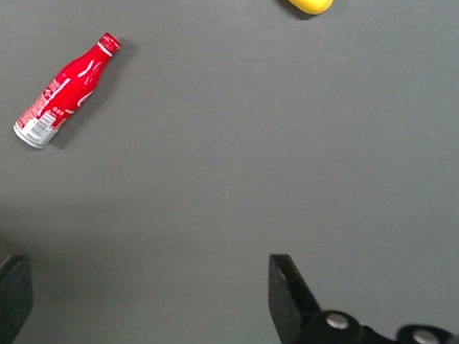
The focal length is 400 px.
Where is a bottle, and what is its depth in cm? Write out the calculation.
Location: (69, 89)
Edge pixels: (24, 140), (114, 38)
Span in pixels = √((114 − 24)² + (140 − 38)²) = 136 px
Physical span ≈ 18.2 cm
Distance = focal length × physical span / span in pixels = 400 × 18.2 / 136 = 53.5 cm
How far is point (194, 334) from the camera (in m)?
0.62
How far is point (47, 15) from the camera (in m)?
0.57
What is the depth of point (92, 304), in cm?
61.7
